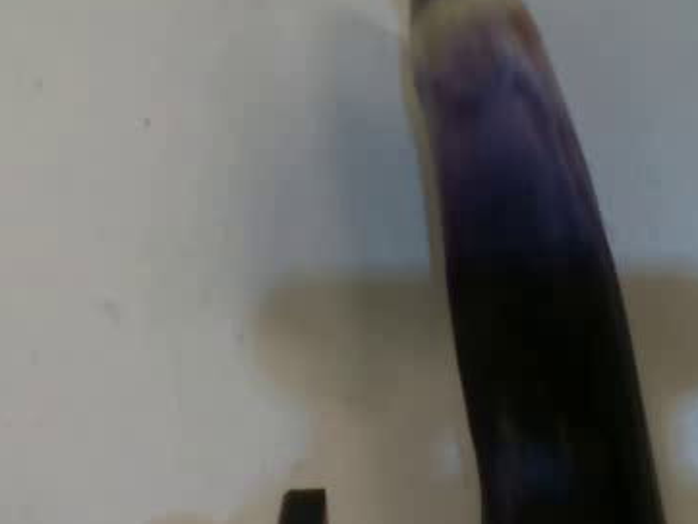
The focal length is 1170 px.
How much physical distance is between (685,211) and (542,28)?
0.046 metres

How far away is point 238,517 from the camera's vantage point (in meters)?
0.237

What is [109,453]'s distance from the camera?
9.57 inches

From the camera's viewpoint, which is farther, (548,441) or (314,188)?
(314,188)

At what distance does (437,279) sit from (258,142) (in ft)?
0.155

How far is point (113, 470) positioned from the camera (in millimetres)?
243

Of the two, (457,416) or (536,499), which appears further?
(457,416)

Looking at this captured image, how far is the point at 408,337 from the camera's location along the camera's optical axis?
233 mm

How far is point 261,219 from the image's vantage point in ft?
0.792

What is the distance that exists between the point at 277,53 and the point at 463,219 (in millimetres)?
65

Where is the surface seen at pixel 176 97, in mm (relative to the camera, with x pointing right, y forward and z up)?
(-36, 248, 34)

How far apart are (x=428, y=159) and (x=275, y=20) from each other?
4.4 centimetres

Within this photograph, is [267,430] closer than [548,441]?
No

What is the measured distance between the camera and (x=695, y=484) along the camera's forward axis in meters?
0.220

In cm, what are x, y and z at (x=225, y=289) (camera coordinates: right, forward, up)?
(-2.6, 24.2, -0.6)

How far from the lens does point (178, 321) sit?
243 mm

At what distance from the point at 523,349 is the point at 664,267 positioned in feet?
0.156

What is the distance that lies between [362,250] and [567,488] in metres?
0.072

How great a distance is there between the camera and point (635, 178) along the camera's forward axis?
228 mm

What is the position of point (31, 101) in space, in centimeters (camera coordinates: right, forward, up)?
(-6.8, 25.4, 3.4)

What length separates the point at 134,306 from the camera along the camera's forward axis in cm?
24.5
